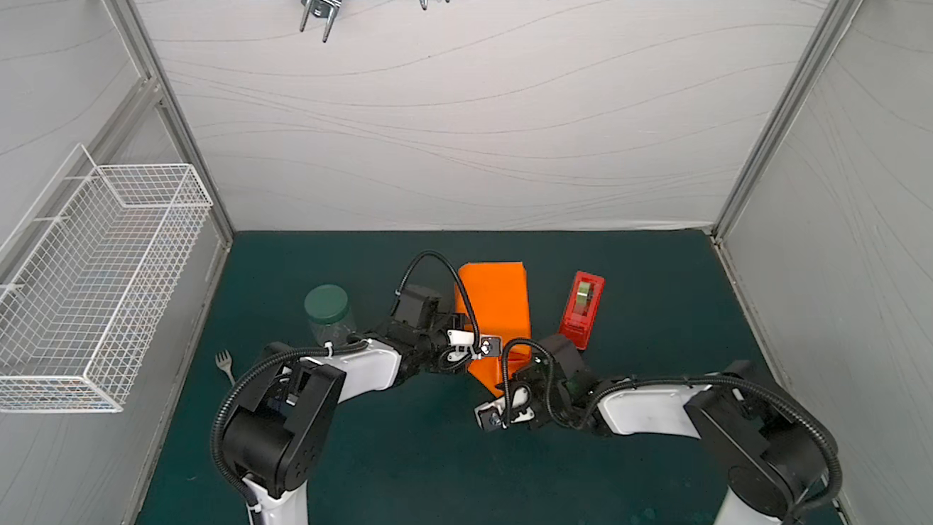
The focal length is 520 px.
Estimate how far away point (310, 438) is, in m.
0.501
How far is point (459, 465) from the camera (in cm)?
90.0
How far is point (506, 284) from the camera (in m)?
1.050
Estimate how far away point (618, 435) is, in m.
0.691
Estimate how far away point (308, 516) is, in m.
0.627
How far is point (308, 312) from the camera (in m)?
0.965
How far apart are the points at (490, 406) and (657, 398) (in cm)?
30.7
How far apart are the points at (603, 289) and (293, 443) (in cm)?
73.7
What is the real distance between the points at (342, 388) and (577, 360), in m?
0.380
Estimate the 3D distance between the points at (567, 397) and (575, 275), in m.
0.399
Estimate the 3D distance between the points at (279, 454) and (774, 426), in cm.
48.9
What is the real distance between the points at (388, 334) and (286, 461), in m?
0.317
